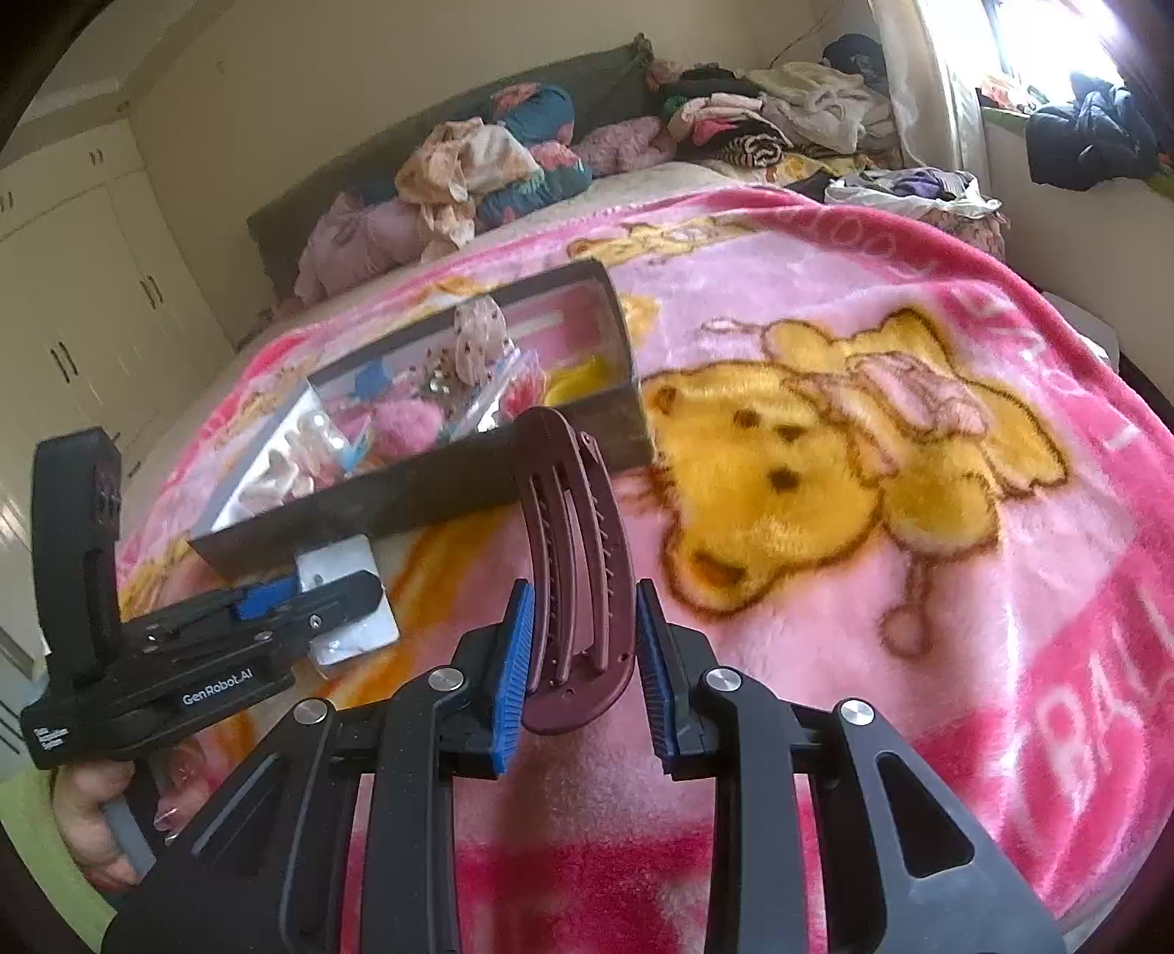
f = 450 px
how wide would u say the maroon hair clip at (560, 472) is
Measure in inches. 1.1 in
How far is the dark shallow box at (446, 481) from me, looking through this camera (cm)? 18.9 cm
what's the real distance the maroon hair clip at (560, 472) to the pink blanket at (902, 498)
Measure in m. 0.127 m
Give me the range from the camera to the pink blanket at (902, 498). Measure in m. 0.137 m
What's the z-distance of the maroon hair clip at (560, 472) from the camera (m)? 0.142 m
